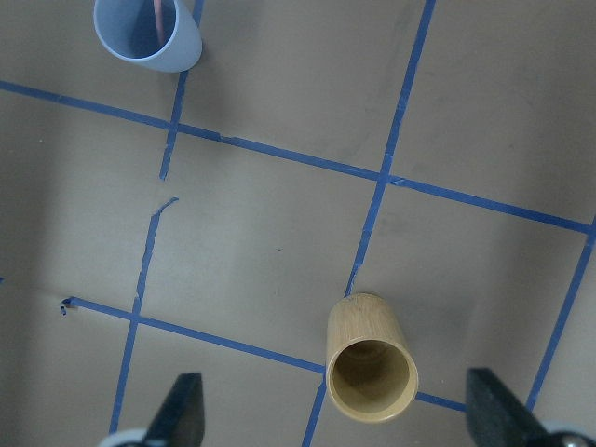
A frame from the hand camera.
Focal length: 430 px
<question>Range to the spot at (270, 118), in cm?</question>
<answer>Roughly 48.4 centimetres.</answer>
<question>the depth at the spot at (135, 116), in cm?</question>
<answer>Roughly 49.7 centimetres.</answer>
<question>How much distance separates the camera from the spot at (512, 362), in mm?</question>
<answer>Roughly 499 millimetres.</answer>
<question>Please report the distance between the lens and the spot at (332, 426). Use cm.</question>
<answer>Roughly 52.8 centimetres.</answer>
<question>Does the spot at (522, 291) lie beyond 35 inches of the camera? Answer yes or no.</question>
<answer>No.</answer>
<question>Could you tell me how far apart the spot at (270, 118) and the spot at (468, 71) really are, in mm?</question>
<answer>Roughly 218 millimetres.</answer>
